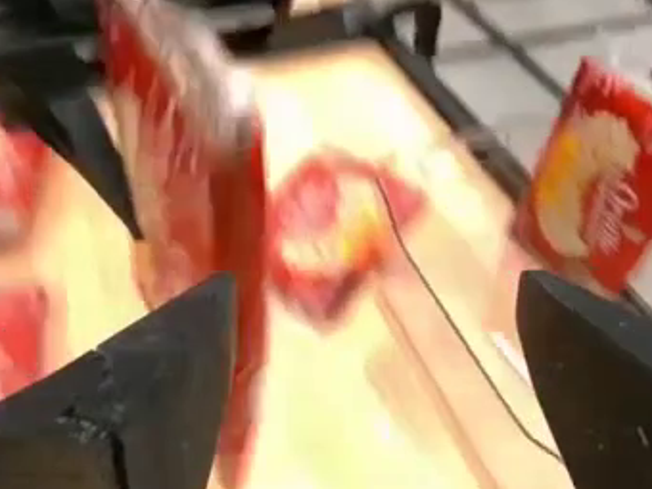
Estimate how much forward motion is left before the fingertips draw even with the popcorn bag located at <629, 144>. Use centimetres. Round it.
roughly 28 centimetres
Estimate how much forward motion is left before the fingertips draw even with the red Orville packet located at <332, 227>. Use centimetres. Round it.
roughly 36 centimetres
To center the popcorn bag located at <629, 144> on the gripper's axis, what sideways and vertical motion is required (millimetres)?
right by 189 millimetres, down by 55 millimetres
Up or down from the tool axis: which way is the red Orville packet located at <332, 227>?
down
